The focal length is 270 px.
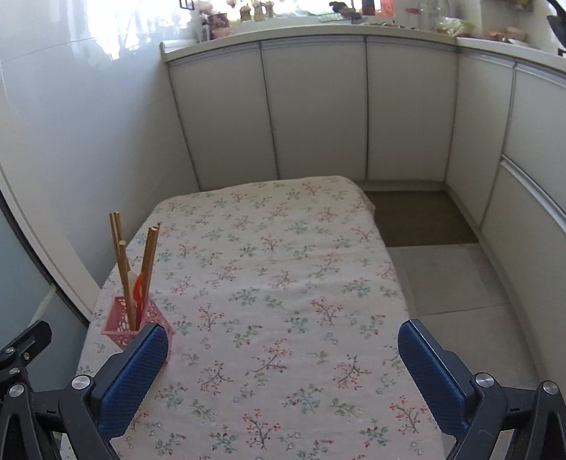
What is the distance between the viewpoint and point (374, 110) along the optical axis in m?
0.998

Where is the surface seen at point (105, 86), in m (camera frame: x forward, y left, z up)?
(0.609, 0.524, 0.432)

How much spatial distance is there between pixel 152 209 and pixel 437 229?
1.113 m

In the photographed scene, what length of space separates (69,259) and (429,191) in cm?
142.0

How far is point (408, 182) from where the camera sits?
1.194 meters

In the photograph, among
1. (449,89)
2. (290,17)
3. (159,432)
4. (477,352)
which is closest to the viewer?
(159,432)

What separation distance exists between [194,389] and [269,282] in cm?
23.8

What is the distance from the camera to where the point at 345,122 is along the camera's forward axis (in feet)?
3.435

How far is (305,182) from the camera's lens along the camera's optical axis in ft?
2.478

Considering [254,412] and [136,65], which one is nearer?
[254,412]

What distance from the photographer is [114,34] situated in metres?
0.584

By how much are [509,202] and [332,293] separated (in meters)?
0.697

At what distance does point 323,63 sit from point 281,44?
0.575ft

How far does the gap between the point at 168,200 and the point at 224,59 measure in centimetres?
60.0

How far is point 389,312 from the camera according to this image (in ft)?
1.358

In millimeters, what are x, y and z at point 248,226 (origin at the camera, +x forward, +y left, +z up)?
(646, 81, 8)

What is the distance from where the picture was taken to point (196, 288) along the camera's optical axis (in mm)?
506

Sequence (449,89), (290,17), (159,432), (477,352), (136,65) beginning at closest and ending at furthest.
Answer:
(159,432) → (477,352) → (136,65) → (449,89) → (290,17)

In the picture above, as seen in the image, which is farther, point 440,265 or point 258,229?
point 440,265

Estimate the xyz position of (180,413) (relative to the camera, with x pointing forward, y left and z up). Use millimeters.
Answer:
(314, 150, -263)

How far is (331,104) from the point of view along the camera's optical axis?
3.299ft

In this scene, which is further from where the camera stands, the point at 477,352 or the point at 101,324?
the point at 477,352

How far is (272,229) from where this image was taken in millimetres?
626
